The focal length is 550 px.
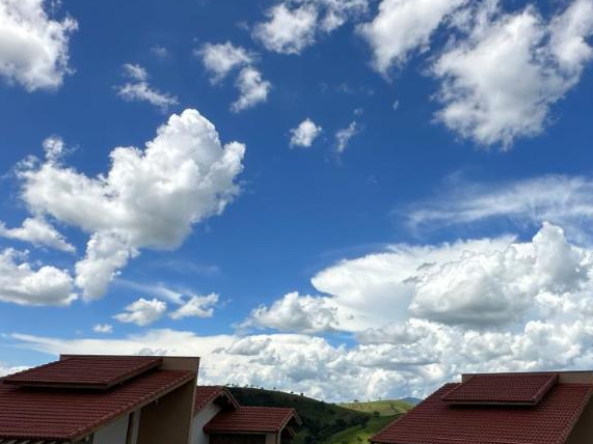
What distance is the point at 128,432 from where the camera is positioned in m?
24.0

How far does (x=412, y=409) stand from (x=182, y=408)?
37.8ft

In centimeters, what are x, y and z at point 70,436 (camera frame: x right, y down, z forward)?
(-717, 717, 1807)

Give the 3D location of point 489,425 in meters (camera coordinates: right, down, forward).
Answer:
(8.44, 9.03, 21.79)

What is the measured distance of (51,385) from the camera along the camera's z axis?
23924 millimetres

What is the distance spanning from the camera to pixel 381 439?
23459 mm

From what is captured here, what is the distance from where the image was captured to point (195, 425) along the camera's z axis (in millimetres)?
27196

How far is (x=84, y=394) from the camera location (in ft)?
75.5

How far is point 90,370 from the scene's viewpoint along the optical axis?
24.7 m

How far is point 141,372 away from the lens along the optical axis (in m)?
25.0

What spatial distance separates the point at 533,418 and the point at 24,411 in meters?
20.2

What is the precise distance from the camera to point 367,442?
24138mm

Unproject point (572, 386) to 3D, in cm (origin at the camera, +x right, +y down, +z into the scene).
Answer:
(1308, 791, 2337)

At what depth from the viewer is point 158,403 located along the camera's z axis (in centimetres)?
2600
